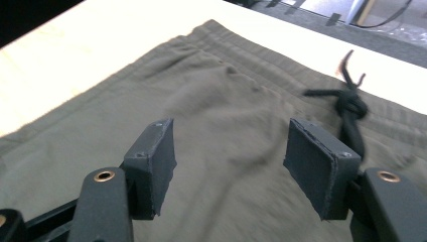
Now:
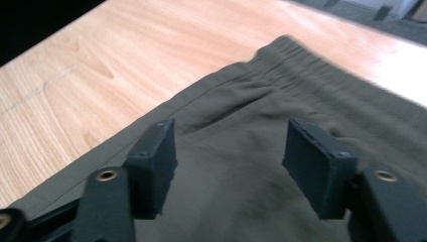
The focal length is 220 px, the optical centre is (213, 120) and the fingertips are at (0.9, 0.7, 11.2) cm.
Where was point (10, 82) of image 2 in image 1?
[8, 58]
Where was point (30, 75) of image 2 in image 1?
[24, 55]
